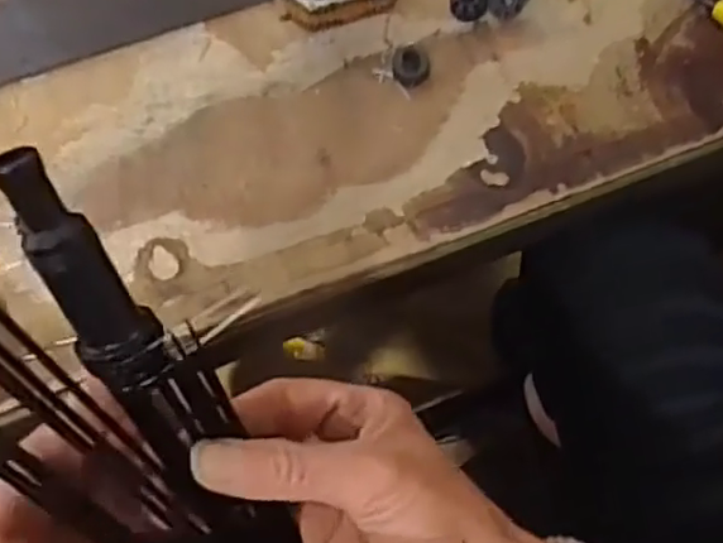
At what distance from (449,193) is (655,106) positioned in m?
0.114

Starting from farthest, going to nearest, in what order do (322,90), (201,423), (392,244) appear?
(322,90)
(392,244)
(201,423)

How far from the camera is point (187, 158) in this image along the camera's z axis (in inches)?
16.32

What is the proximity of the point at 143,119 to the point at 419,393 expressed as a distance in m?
0.698

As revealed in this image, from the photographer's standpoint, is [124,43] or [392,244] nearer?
[392,244]

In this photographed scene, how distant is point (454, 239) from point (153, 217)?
14.8cm

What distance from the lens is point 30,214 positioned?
22.0 cm

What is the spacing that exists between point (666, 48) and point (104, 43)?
293 mm

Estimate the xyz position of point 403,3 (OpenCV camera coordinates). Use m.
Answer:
(0.024, -0.143, 0.432)

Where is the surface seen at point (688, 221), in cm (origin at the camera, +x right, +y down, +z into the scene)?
(17.5, -2.7, 41.3)

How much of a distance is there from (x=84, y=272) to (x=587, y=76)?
0.277 meters

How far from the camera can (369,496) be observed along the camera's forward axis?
0.270m

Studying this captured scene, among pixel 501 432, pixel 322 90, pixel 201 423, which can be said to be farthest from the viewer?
pixel 501 432

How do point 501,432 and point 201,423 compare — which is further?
point 501,432

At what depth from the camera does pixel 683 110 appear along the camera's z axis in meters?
0.389

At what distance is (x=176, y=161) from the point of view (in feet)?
1.361

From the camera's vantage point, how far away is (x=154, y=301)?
384mm

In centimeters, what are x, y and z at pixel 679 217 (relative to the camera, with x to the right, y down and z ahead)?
(17.0, -2.9, 41.3)

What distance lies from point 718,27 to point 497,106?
0.404 ft

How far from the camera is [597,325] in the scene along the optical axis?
17.28 inches

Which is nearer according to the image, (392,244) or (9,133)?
(392,244)

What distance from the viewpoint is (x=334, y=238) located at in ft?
1.275

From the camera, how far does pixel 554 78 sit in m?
0.406
